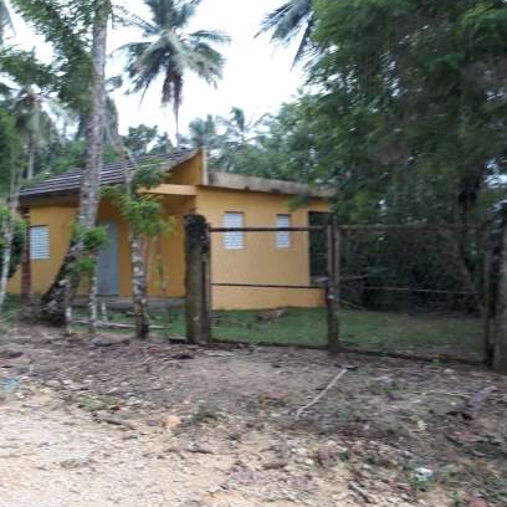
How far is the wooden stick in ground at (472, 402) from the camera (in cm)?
557.4
